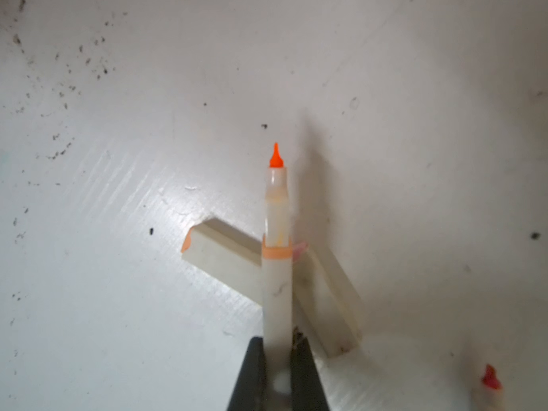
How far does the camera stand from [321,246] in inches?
3.87

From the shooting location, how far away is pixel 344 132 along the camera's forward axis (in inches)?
3.60

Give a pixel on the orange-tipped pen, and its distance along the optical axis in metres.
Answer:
[275,290], 0.081 metres

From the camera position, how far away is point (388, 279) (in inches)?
3.75

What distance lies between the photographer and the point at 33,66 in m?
0.115

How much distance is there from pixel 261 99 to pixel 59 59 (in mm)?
89

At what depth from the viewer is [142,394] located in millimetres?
124

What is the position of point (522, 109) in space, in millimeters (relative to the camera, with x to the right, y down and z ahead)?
(77, -28, 81)

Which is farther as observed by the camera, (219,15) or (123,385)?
(123,385)

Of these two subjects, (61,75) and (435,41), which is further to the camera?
(61,75)

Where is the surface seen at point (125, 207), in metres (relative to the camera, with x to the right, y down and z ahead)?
(-0.062, 0.001, 0.113)

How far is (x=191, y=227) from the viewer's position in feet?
0.341

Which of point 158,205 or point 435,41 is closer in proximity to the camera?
point 435,41

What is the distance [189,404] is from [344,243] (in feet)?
0.313

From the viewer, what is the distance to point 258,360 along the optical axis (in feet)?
0.262

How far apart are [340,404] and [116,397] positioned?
10.2 centimetres

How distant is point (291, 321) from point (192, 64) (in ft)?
0.300

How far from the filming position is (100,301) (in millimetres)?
122
